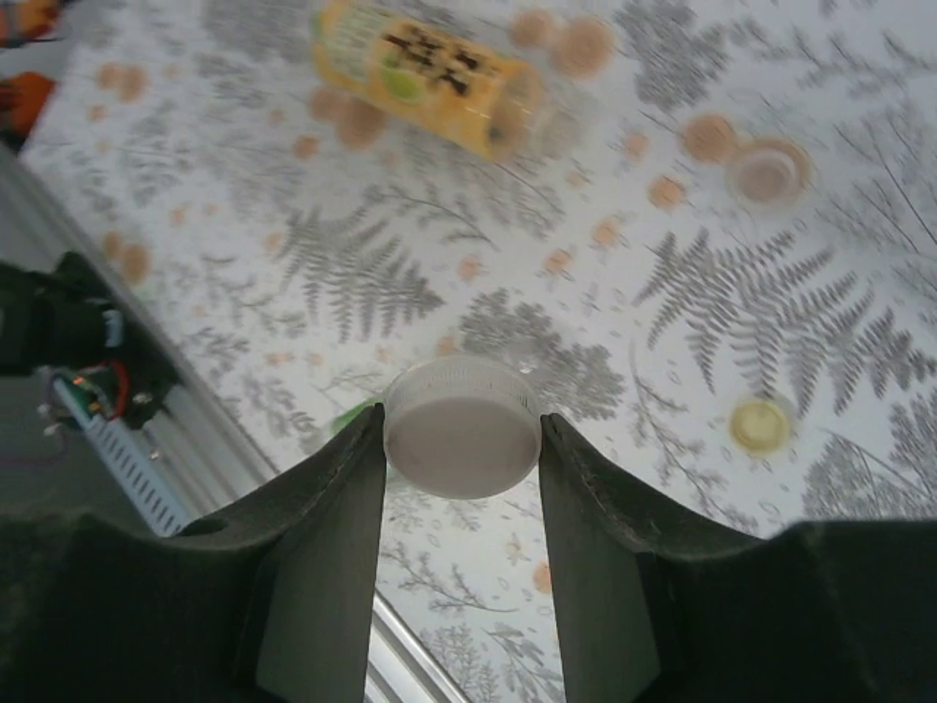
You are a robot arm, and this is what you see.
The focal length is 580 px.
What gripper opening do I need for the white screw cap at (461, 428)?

around 3.7 centimeters

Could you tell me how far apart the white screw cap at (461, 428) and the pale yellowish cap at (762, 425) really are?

around 25.1 centimeters

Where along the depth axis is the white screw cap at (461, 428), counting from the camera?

around 13.4 centimeters

